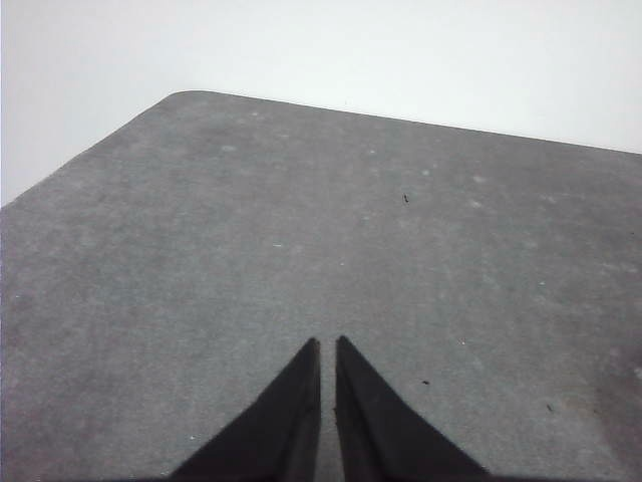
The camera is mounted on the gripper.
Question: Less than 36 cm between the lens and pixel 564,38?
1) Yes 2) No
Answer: 2

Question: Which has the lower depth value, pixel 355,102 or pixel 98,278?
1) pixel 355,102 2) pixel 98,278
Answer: 2

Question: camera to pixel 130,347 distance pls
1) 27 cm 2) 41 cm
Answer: 1

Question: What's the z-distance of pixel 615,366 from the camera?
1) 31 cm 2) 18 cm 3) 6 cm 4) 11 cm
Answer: 1

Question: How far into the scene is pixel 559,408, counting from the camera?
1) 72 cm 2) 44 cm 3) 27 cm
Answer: 3

